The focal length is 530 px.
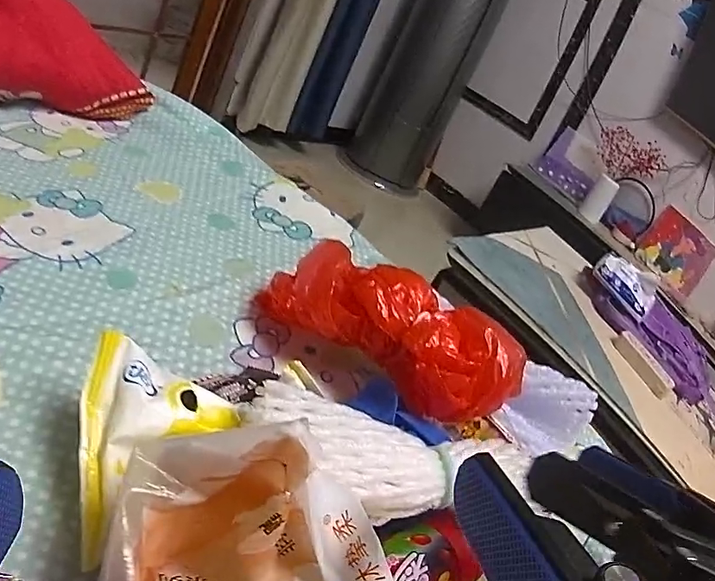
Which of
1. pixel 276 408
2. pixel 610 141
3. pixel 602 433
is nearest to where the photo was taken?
pixel 276 408

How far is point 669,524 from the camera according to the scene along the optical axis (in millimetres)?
137

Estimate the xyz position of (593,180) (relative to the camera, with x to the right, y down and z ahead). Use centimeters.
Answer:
(105.2, -47.6, 213.8)

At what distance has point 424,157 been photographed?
2513 millimetres

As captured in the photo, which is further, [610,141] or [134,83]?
[610,141]

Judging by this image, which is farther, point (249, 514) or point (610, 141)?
point (610, 141)

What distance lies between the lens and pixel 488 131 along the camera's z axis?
8.144 ft

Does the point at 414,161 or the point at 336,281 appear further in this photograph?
the point at 414,161

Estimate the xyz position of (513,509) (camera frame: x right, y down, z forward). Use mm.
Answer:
(31, 40, 91)

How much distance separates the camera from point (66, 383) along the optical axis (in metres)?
0.188

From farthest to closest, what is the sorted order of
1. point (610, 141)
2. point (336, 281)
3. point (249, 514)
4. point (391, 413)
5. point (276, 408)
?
1. point (610, 141)
2. point (336, 281)
3. point (391, 413)
4. point (276, 408)
5. point (249, 514)

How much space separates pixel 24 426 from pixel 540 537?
174 millimetres

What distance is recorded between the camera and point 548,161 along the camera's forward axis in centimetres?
225.0

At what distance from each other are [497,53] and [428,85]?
0.447 metres

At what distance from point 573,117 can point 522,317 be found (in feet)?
5.761

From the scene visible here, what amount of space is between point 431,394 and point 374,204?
6.692 feet

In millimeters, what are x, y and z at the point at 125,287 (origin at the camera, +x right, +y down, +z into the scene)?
(-117, -2, 252)

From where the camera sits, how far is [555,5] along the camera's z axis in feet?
7.007

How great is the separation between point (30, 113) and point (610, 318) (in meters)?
1.133

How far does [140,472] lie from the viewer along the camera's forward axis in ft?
0.362

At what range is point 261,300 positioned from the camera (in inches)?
11.26

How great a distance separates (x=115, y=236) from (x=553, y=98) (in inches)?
95.72

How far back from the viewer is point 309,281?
0.265 m
